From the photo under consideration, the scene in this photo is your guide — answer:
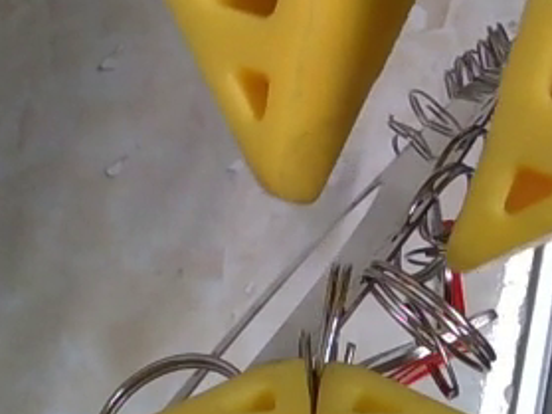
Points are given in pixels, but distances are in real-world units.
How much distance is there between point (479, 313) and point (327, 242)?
0.072 meters

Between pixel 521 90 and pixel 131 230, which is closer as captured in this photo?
pixel 521 90

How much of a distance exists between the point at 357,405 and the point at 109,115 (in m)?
0.295

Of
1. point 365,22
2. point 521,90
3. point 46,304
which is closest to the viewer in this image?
point 521,90

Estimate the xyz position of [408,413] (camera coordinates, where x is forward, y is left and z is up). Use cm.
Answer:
(8.0, -1.3, -2.0)

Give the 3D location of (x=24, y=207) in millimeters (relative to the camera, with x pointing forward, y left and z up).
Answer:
(349, 111, 1)

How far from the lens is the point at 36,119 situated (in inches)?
14.09

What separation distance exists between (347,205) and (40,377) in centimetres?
15.0

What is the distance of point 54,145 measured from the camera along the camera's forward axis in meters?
0.356

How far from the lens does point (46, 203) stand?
1.148 feet

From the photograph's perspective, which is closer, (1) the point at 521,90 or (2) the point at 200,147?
(1) the point at 521,90

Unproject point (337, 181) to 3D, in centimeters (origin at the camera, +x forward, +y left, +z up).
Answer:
(35.8, -2.8, 1.2)

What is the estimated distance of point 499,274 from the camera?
0.354m

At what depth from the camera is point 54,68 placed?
0.364m

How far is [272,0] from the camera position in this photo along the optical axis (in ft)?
0.330

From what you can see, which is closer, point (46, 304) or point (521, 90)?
point (521, 90)

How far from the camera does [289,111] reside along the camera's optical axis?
0.090 meters

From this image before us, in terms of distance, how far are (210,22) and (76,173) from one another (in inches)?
10.82

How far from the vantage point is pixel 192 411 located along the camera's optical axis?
0.267 ft

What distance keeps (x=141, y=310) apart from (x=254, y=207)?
0.066 meters

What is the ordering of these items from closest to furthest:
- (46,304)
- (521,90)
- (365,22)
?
1. (521,90)
2. (365,22)
3. (46,304)

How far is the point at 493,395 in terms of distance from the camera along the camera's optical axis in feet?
1.122
